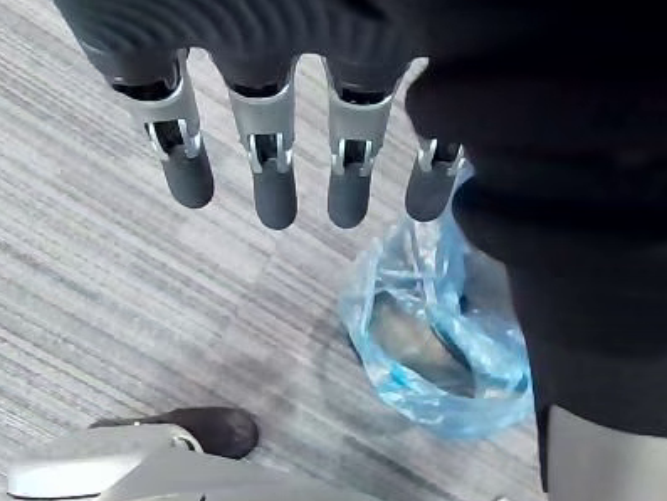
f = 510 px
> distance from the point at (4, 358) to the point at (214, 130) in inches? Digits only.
13.7
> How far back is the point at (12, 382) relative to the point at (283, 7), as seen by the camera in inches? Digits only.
18.7
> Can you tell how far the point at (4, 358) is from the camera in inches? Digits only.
21.5
